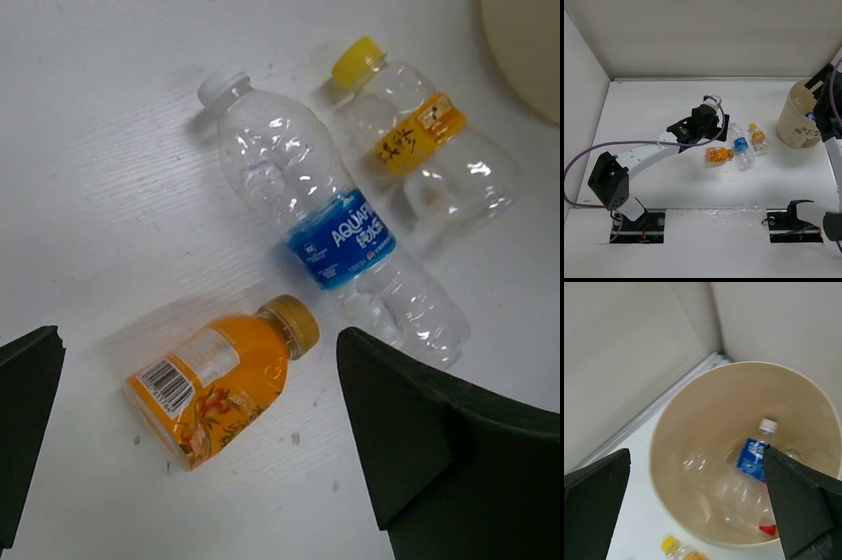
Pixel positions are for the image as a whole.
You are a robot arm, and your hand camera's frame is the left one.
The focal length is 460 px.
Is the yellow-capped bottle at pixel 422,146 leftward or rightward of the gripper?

right

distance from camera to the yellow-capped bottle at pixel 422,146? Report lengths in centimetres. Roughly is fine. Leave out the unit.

29

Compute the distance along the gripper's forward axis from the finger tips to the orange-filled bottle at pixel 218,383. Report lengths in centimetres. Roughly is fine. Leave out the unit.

3

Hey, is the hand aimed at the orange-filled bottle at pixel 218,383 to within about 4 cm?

no

